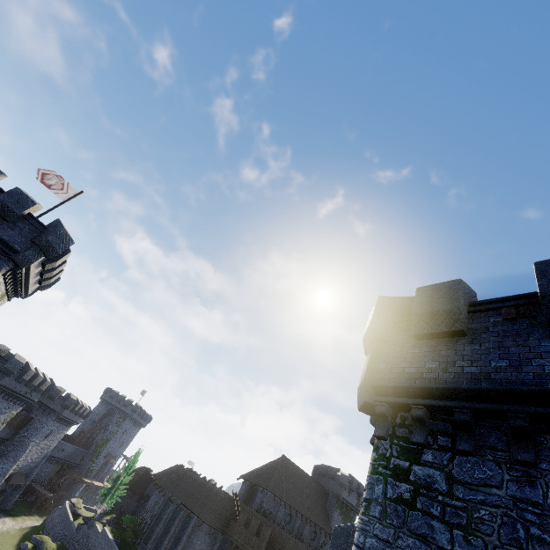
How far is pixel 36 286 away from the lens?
24.0 meters

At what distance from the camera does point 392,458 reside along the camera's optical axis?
22.8 feet

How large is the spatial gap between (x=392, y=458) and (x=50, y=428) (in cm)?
6187

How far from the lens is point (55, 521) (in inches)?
1678

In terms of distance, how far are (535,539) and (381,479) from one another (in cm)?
283

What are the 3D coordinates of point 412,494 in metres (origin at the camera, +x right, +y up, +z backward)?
(3.03, -4.84, -6.14)

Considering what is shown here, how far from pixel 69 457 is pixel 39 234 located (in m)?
66.3

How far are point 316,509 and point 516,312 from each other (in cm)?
5169

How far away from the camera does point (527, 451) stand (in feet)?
17.4

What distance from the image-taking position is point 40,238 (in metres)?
17.2

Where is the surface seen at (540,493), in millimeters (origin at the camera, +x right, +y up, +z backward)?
(4714, -3875, -4925)

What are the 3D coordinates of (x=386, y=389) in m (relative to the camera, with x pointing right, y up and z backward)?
(3.18, -3.25, -7.92)

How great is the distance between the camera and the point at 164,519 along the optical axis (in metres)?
34.6

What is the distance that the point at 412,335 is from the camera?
8685 mm

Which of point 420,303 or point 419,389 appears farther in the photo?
point 420,303

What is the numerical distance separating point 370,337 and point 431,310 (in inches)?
89.2

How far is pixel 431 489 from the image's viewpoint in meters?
5.98

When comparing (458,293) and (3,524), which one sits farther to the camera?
(3,524)

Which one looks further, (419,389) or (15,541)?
(15,541)

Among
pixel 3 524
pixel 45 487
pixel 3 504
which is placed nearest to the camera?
pixel 3 524

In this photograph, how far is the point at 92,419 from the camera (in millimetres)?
71860

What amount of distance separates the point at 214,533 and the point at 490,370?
3724 centimetres

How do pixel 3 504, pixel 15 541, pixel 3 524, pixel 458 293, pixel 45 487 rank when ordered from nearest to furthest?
pixel 458 293 → pixel 15 541 → pixel 3 524 → pixel 3 504 → pixel 45 487
